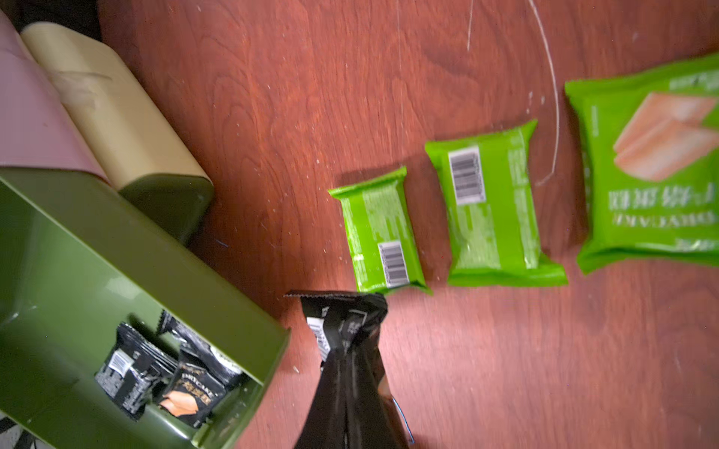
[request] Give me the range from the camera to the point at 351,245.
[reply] Approximately 16.1cm
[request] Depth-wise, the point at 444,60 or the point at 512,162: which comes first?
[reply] The point at 512,162
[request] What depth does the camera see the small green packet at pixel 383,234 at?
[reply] Approximately 15.1cm
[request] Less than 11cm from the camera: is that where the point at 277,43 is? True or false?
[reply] False
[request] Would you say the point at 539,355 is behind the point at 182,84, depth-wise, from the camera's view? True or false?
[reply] False
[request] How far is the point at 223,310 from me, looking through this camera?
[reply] Approximately 13.7cm
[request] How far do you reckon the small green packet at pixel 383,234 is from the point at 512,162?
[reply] Approximately 7.3cm
